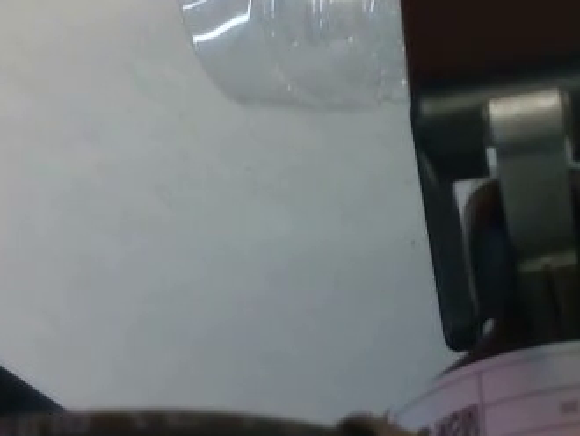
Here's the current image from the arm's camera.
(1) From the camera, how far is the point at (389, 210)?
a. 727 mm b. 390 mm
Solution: b
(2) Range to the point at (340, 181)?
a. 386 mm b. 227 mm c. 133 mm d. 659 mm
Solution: a
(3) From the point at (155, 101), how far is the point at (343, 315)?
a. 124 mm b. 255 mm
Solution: a
